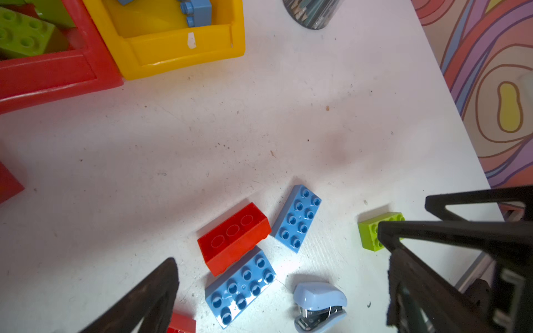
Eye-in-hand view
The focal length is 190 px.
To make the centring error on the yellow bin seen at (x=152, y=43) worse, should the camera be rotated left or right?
right
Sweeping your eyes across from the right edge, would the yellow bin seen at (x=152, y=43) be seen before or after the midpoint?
after
